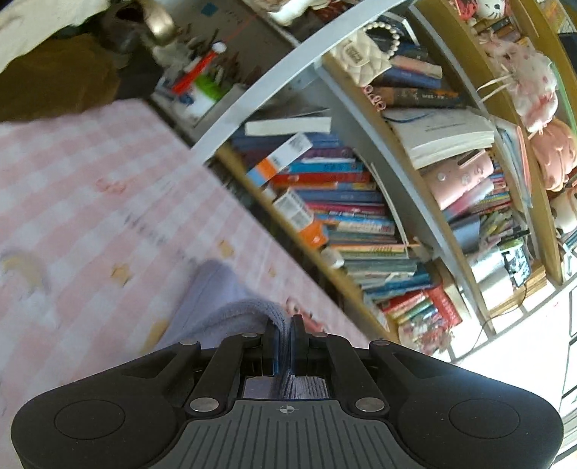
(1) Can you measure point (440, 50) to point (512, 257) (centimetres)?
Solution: 53.6 cm
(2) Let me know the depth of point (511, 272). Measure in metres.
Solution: 0.571 m
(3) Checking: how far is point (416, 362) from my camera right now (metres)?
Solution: 0.075 m
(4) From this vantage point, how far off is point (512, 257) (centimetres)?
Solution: 55.1 cm
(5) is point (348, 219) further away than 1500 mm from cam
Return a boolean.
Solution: false
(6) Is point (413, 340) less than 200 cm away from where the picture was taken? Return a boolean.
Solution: true
